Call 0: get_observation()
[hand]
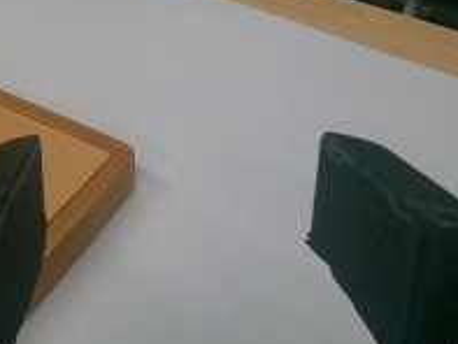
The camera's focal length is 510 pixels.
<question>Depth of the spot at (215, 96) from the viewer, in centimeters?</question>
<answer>Around 28.5 cm.</answer>
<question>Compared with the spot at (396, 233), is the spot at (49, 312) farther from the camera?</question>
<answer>yes</answer>
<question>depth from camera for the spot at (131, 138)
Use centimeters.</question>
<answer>Maybe 25.4 cm.</answer>
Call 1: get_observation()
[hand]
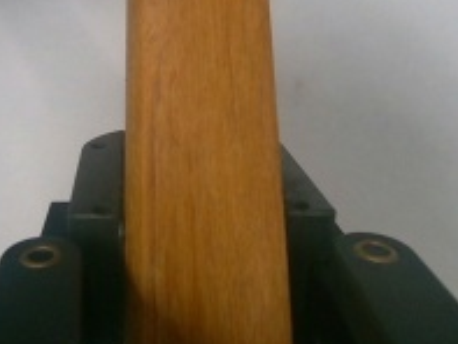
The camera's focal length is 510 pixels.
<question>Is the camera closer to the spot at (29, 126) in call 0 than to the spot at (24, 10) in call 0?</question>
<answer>yes</answer>
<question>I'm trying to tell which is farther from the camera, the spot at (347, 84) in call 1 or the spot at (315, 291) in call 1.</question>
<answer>The spot at (347, 84) in call 1 is farther.</answer>
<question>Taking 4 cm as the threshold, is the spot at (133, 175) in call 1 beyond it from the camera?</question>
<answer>yes</answer>
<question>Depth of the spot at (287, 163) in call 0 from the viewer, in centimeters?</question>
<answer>Estimated at 25.4 cm.</answer>
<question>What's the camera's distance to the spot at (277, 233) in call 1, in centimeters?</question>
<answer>I'd say 7.9 cm.</answer>
